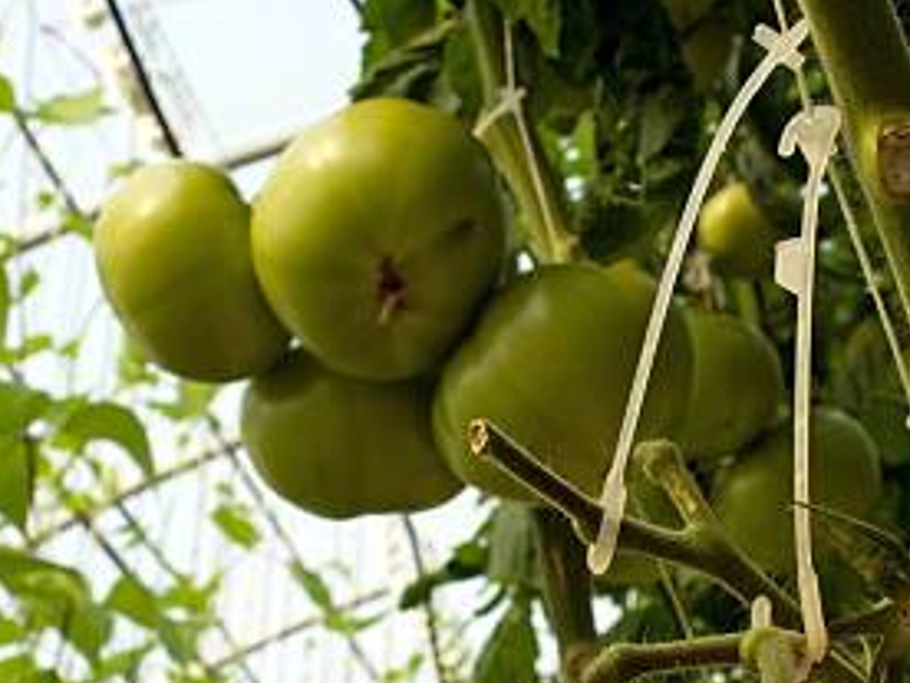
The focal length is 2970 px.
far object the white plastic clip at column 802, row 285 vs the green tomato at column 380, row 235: the green tomato
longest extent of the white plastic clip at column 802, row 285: 0.092 metres
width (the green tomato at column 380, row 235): 0.067 metres
